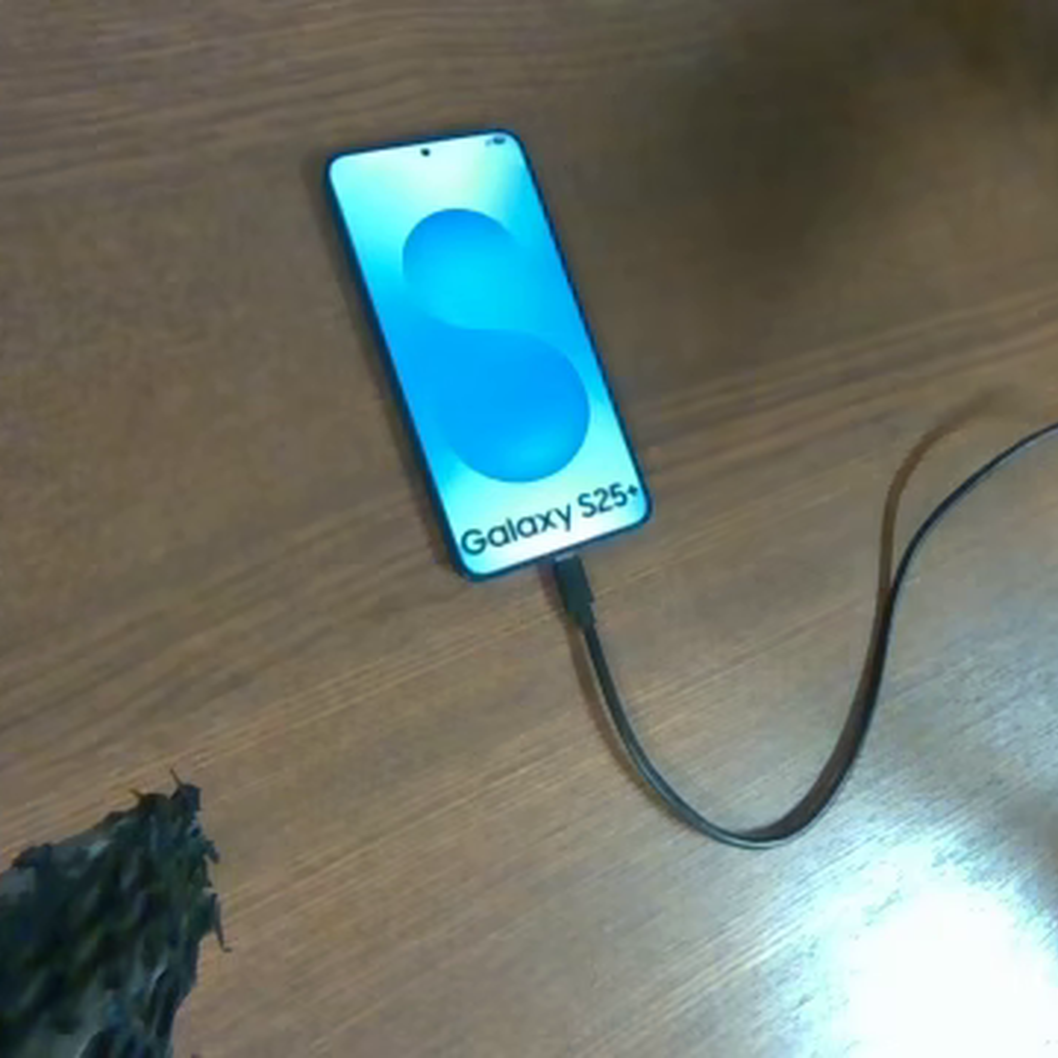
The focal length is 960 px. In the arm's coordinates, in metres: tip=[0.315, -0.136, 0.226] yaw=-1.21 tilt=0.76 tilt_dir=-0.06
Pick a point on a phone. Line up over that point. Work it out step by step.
Phone: at (521, 439)
Going straight down, the gripper lands at: (391, 783)
Error right in the picture ~ 0.036 m
Error up in the picture ~ 0.120 m
Picture right, in the arm's axes = (cos(yaw), sin(yaw)) = (cos(-1.21), sin(-1.21)) = (0.353, -0.936)
Picture up, in the arm's axes = (-sin(yaw), cos(yaw)) = (0.936, 0.353)
Move = error right * picture right + error up * picture up = 0.036 * (0.353, -0.936) + 0.120 * (0.936, 0.353) = (0.125, 0.009) m
Goal = tip + move = (0.315, -0.136) + (0.125, 0.009) = (0.440, -0.127) m
Distance to move = sqrt(0.125**2 + 0.009**2) = 0.125 m
Already lined up (within 0.02 m)? 0.125 >= 0.02, so no
